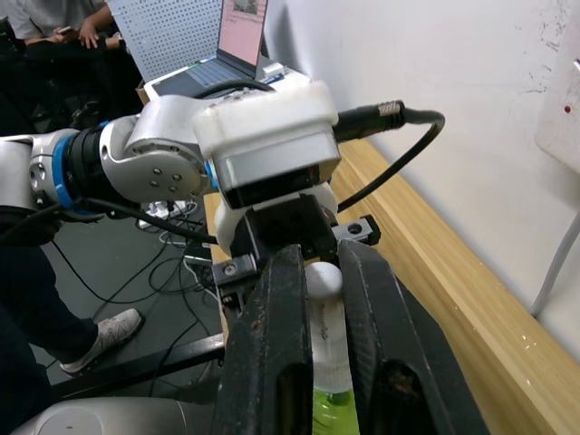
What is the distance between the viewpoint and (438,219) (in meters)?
0.45

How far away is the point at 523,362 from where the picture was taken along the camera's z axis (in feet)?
1.04

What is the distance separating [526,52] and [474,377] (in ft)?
0.90

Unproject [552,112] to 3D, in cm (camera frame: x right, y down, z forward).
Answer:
(15.5, -6.4, 20.7)

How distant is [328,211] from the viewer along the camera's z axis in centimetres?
16.3

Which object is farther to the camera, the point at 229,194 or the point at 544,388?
the point at 544,388

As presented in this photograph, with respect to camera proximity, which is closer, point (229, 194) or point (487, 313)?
point (229, 194)

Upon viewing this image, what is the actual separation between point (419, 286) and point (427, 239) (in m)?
0.07

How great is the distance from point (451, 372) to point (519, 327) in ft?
1.15

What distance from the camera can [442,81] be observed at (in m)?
0.35

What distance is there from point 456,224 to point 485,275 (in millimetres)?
72

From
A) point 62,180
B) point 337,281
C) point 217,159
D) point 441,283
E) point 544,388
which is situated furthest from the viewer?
point 441,283

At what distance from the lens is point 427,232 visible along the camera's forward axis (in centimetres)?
44.8

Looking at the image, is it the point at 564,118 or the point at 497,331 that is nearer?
the point at 564,118

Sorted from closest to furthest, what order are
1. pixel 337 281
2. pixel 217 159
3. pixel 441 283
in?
pixel 337 281, pixel 217 159, pixel 441 283

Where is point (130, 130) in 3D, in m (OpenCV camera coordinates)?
(-0.105, -0.059, 0.229)

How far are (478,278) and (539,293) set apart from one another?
0.07m

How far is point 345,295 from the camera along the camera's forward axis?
7.9cm

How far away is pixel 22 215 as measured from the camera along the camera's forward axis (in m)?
0.24

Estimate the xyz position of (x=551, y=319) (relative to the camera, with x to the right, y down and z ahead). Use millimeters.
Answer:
(242, 92, 325)

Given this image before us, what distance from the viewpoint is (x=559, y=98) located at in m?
0.20

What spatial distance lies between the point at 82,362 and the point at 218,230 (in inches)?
43.93

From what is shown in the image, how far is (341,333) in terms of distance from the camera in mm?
106
